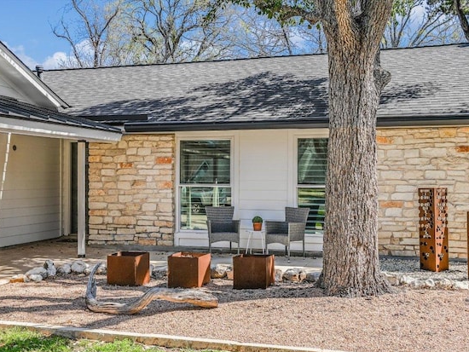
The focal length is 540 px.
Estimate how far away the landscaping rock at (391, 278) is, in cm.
664.1
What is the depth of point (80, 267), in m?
7.53
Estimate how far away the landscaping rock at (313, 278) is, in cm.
696.5
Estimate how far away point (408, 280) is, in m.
6.61
